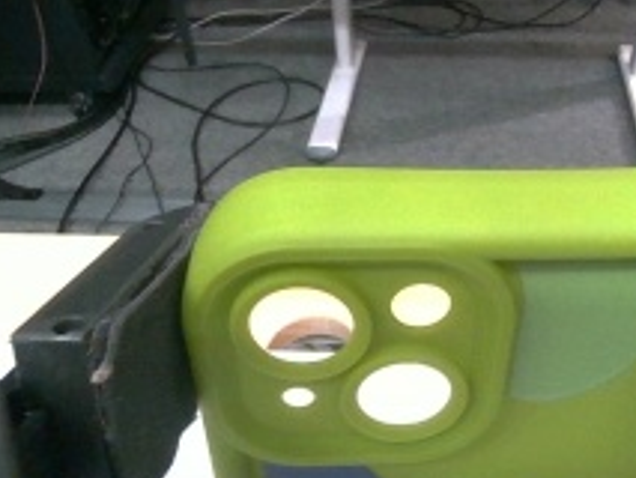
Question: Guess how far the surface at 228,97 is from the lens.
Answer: 169.2 centimetres

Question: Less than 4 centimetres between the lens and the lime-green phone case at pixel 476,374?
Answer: no

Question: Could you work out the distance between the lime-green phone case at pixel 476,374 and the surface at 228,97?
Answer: 167.5 centimetres

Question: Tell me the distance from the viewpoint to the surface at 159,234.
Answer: 8.6 centimetres

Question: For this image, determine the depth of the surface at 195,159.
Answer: 153.0 centimetres

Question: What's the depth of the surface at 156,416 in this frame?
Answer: 7.8 centimetres

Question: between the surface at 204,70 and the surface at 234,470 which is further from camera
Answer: the surface at 204,70

